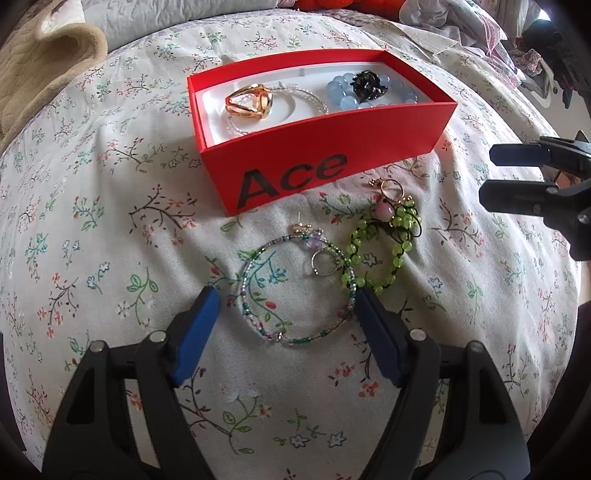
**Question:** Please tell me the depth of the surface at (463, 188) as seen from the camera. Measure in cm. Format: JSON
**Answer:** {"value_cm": 14.1}

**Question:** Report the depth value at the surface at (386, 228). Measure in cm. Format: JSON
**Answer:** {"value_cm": 12.6}

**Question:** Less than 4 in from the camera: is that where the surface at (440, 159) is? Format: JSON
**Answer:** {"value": false}

